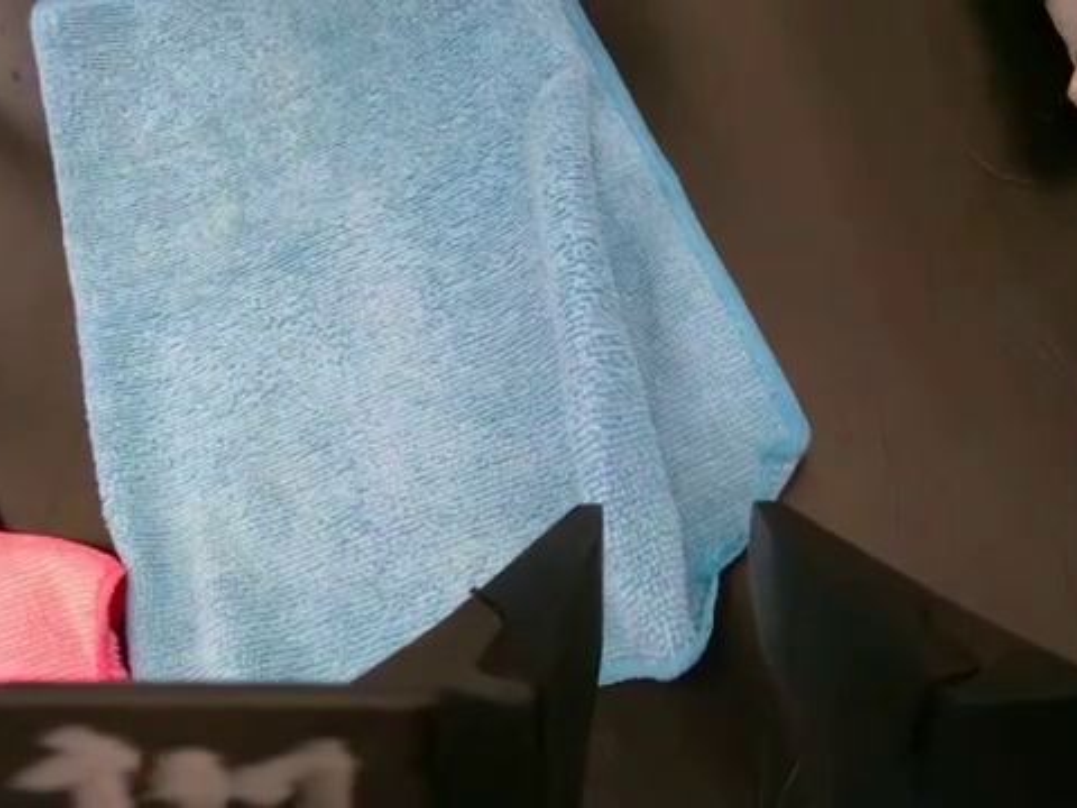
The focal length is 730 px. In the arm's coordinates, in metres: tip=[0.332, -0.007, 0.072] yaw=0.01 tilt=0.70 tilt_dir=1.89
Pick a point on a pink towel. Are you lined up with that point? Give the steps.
Pink towel: at (1, 598)
Going straight down, the gripper lands at: (720, 569)
Error right in the image: about -0.204 m
Error up in the image: about -0.006 m
Image right, in the arm's axes = (cos(yaw), sin(yaw)) = (cos(0.01), sin(0.01)) = (1.000, 0.010)
Image up, in the arm's axes = (-sin(yaw), cos(yaw)) = (-0.010, 1.000)
Move = error right * image right + error up * image up = -0.204 * (1.000, 0.010) + (-0.006) * (-0.010, 1.000) = (-0.204, -0.008) m
Goal = tip + move = (0.332, -0.007) + (-0.204, -0.008) = (0.128, -0.015) m
Length of the move = sqrt((-0.204)^2 + (-0.008)^2) = 0.204 m
Lined up (within 0.02 m)? 0.204 >= 0.02, so no
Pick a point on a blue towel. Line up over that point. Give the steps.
Blue towel: at (425, 346)
Going straight down, the gripper lands at: (720, 569)
Error right in the image: about -0.080 m
Error up in the image: about 0.064 m
Image right, in the arm's axes = (cos(yaw), sin(yaw)) = (cos(0.01), sin(0.01)) = (1.000, 0.010)
Image up, in the arm's axes = (-sin(yaw), cos(yaw)) = (-0.010, 1.000)
Move = error right * image right + error up * image up = -0.080 * (1.000, 0.010) + 0.064 * (-0.010, 1.000) = (-0.081, 0.063) m
Goal = tip + move = (0.332, -0.007) + (-0.081, 0.063) = (0.251, 0.056) m
Length of the move = sqrt((-0.081)^2 + 0.063^2) = 0.103 m
Lined up already (within 0.02 m)? 0.103 >= 0.02, so no
